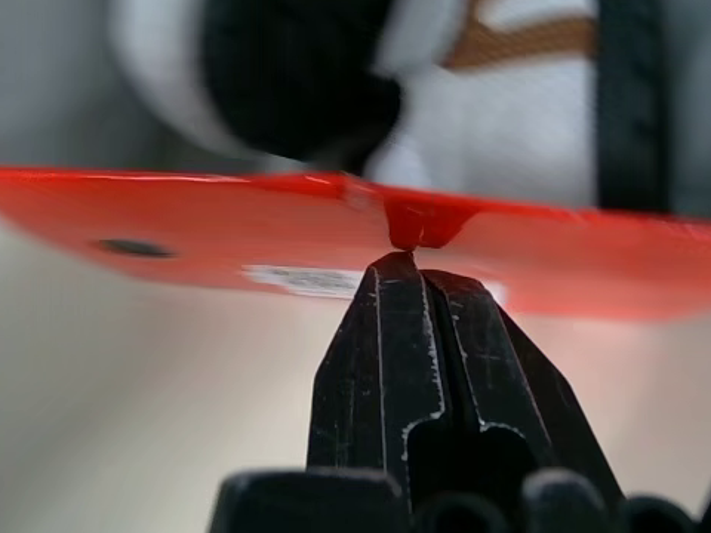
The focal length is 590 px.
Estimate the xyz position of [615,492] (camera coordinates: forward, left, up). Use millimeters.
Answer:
(59, -27, -23)

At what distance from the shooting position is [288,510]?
5.1 centimetres

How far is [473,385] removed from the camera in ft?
0.213

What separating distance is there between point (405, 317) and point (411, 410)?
0.014 m

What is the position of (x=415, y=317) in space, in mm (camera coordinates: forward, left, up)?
(71, -7, -6)

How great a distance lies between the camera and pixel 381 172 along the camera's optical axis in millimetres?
120

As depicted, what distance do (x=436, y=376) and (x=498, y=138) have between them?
0.059 metres

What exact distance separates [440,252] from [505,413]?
4.6 centimetres

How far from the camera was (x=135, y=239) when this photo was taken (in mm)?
123

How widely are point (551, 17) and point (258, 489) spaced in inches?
3.80

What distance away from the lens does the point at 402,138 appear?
0.123m

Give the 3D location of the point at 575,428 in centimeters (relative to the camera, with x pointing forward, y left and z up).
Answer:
(6.2, -2.4, -1.8)

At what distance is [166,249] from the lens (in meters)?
0.129

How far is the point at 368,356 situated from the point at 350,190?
2.5 cm

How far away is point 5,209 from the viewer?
11.4 centimetres

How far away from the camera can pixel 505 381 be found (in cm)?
6.6

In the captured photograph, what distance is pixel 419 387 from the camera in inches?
2.47
